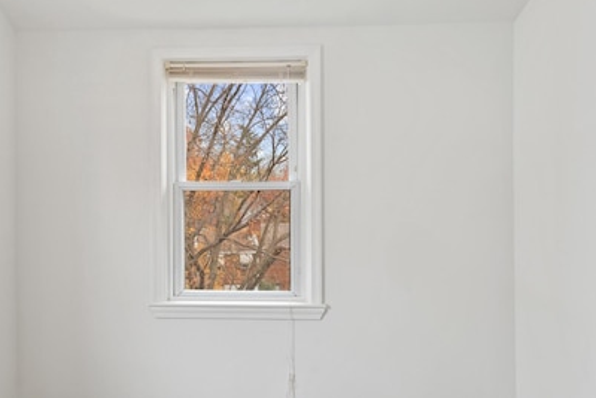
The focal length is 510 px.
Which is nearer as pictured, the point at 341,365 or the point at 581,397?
the point at 581,397

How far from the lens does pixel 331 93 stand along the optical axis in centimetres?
256

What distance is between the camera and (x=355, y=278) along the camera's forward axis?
2545 millimetres

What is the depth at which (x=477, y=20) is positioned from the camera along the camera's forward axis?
258 centimetres

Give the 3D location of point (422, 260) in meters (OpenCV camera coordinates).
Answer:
(0.60, 0.30, 2.56)

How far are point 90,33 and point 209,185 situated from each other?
988 mm

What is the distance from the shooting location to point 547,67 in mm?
2295

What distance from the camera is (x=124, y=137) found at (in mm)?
2503

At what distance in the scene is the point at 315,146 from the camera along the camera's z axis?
2.53 m

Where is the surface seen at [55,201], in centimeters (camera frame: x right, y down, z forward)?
(-125, 2, 248)

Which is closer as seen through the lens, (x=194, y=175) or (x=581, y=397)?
(x=581, y=397)

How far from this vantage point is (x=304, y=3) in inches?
94.2

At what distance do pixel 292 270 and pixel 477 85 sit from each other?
1.28 m

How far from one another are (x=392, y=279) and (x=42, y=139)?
1908mm

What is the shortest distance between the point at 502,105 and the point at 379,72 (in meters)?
0.61

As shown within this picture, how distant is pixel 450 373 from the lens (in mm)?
2556

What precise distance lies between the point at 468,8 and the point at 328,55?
2.18ft

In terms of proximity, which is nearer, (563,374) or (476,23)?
(563,374)

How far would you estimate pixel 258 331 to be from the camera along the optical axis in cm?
254

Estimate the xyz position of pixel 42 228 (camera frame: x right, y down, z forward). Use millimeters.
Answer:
(-1318, 153, 2467)

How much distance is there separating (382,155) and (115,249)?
142 cm
